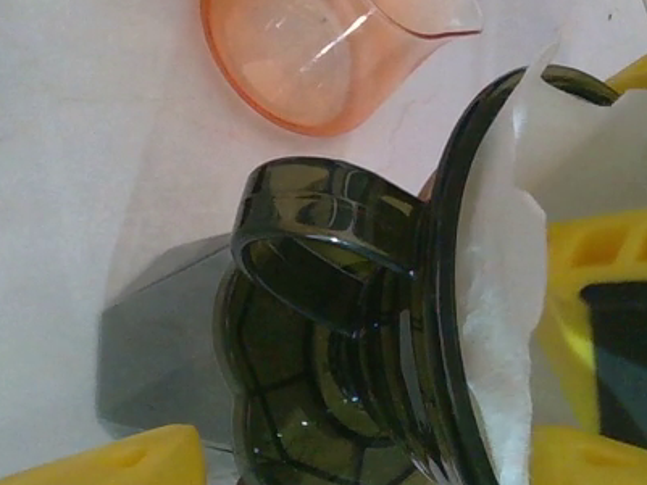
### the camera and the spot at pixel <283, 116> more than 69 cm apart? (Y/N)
N

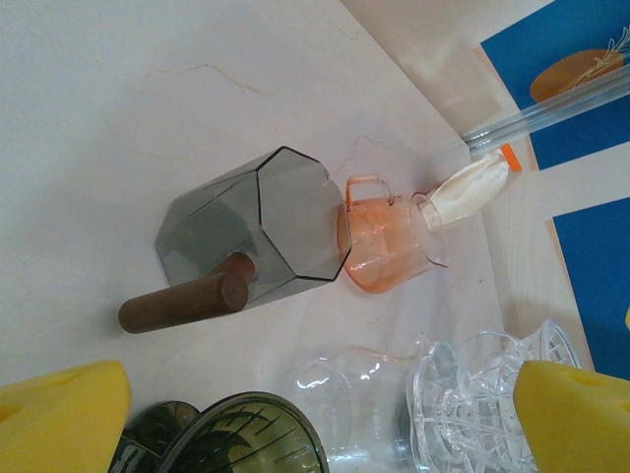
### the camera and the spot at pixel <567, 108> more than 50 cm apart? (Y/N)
Y

